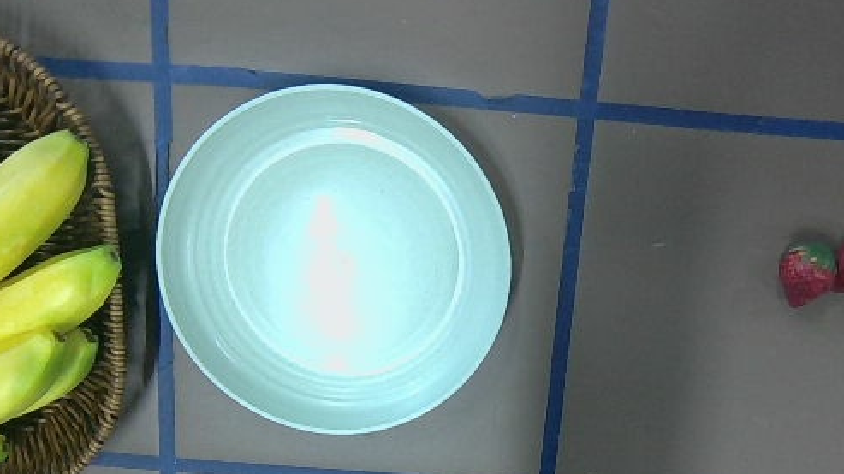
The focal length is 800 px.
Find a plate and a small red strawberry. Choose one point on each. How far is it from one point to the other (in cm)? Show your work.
Plate: pixel (332, 238), depth ≈ 46.2 cm
Small red strawberry: pixel (807, 264), depth ≈ 45.5 cm
Offset in the image plane ≈ 27.1 cm
Depth offset = 46.2 − 45.5 = 0.7 cm
Total distance = √(offset in the image plane² + depth offset²) = √(27.1² + 0.7²) = 27.1 cm
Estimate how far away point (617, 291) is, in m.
0.481
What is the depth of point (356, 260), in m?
0.465
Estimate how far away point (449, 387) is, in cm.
46.8
